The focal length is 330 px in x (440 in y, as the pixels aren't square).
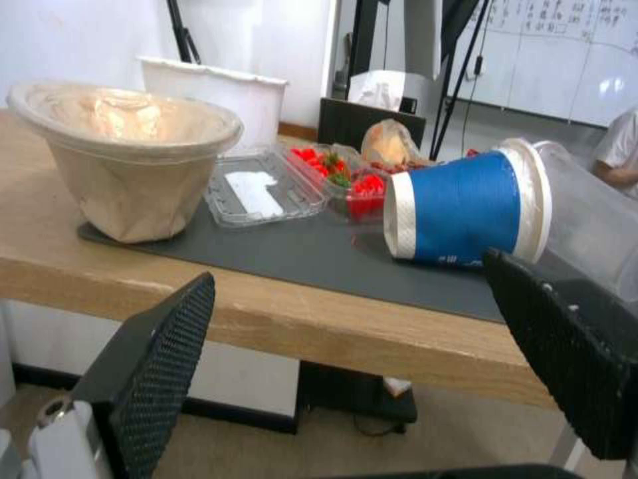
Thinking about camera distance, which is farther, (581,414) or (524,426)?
(524,426)

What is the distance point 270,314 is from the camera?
189 millimetres

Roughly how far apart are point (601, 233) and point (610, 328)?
27.7 centimetres

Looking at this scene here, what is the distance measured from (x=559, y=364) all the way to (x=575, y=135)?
3469mm

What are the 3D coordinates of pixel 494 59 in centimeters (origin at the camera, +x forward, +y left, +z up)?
(230.0, -125.9, 101.2)

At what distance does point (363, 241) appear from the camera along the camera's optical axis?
0.294m

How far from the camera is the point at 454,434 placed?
3.830 ft

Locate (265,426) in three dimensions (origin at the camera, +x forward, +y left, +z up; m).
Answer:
(1.049, 0.175, -0.439)

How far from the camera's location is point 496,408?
1.309 metres

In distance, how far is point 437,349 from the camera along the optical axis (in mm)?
187

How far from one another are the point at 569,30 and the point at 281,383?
2.626 m

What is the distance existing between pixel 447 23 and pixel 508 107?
4.986ft

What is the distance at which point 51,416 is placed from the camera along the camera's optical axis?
0.062 m

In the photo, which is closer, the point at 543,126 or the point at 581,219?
the point at 581,219

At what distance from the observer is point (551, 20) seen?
2189mm

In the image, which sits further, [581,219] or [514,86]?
[514,86]

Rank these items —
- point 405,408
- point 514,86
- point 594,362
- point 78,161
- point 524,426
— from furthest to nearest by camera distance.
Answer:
point 514,86
point 524,426
point 405,408
point 78,161
point 594,362

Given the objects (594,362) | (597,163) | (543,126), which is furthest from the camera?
(543,126)

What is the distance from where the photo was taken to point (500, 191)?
245 mm

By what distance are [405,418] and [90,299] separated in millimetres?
1083

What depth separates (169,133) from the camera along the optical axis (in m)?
0.311

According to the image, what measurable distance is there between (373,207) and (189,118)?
7.55 inches

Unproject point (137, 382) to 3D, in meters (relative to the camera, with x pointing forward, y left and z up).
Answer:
(0.072, 0.041, -0.023)
